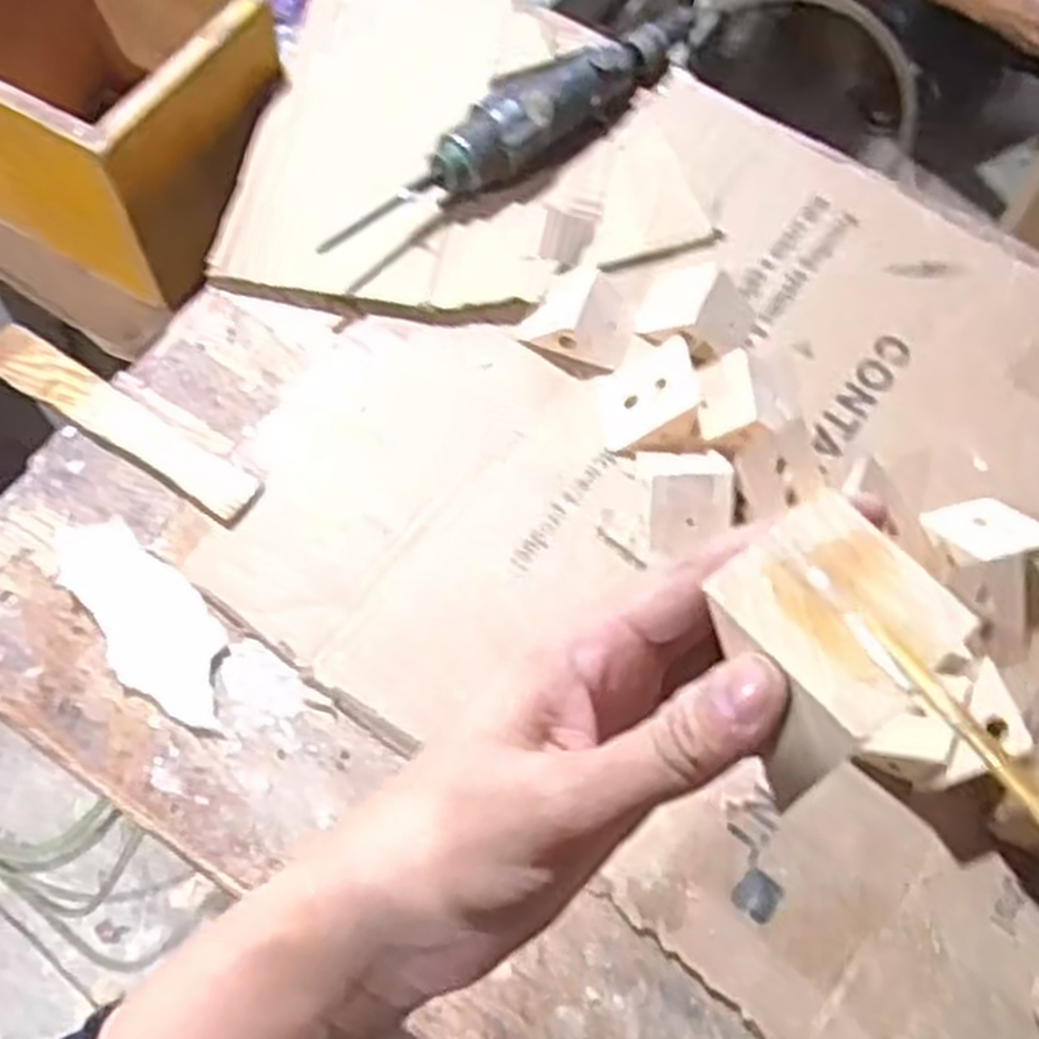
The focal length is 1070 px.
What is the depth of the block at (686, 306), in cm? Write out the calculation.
Endpoints: (633, 317), (752, 317)
Real span: about 7.7 cm
Span in the image = 752 - 633 = 119 px
Distance from the camera = focal length * real span / span in the image = 1070 * 7.7 / 119 = 69.2 cm
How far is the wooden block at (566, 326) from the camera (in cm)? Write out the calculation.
Endpoints: (521, 321), (623, 357)
Real span: about 6.9 cm
Span in the image = sqrt((623 - 521)^2 + (357 - 321)^2) = 108 px
Distance from the camera = focal length * real span / span in the image = 1070 * 6.9 / 108 = 68.4 cm
